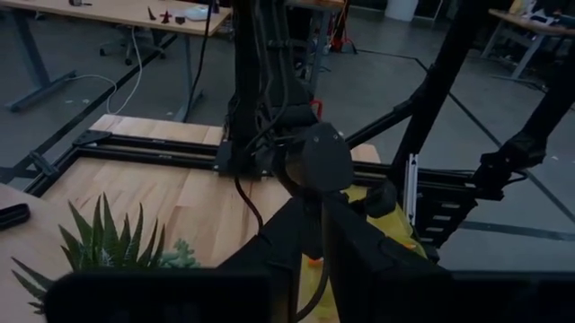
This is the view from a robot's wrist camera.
### what depth is the spot at column 137, row 175 at
Use millimetres. Just the number.
612

### delta depth the spot at column 430, row 157 vs the spot at column 343, row 300? Use millimetres. Just the number.
2362

### The spot at column 393, row 40 is how far from the camera? Use millimetres. Just the number.
5214

### The spot at column 411, row 176 is how far from the camera? Use millimetres. Just the number.
634

